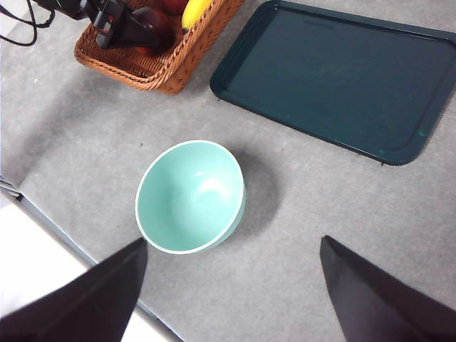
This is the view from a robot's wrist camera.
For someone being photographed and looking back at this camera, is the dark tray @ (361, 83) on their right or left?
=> left
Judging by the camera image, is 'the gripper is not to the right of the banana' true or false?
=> false
